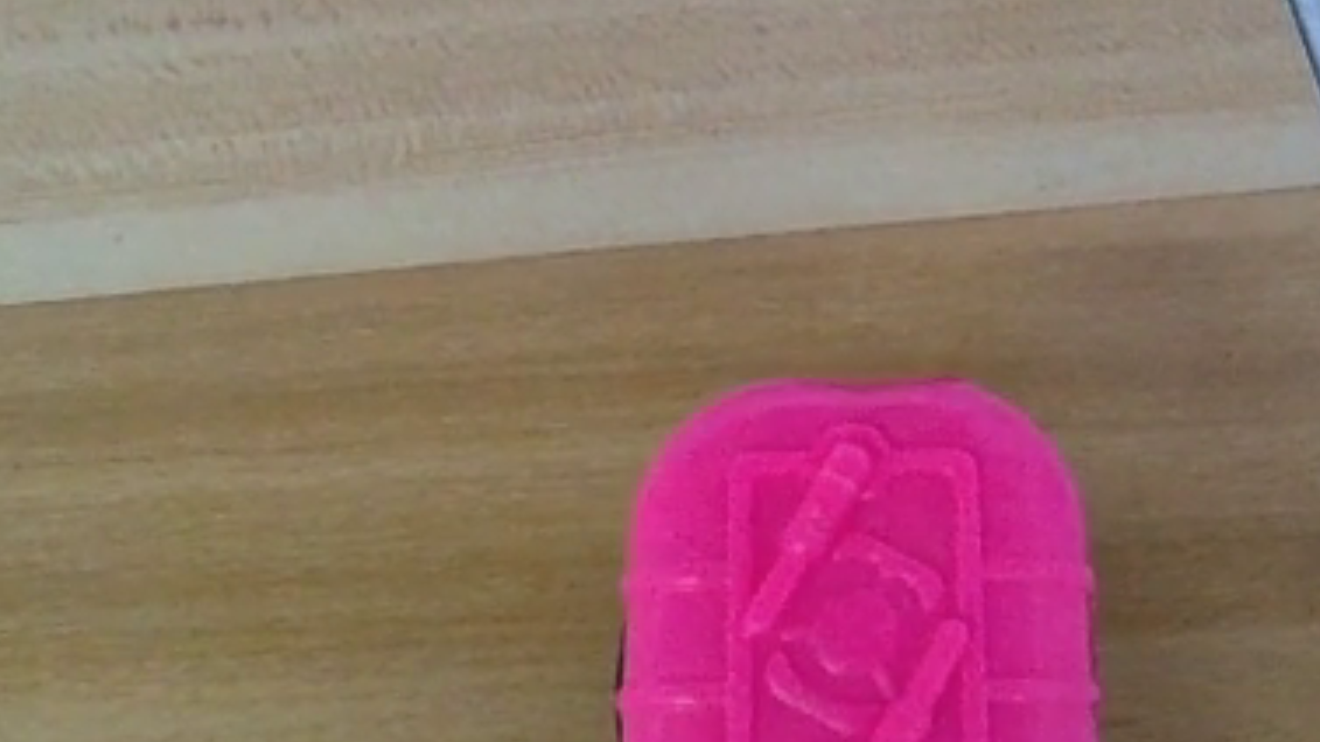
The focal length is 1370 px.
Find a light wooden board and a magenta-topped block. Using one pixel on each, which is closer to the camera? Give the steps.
Light wooden board: at (169, 631), depth ≈ 11.1 cm
Magenta-topped block: at (859, 684), depth ≈ 7.0 cm
Comparison: 7.0 < 11.1
Closer to the camera: magenta-topped block
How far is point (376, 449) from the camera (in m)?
0.119
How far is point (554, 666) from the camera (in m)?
0.109
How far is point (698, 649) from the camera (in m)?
0.071
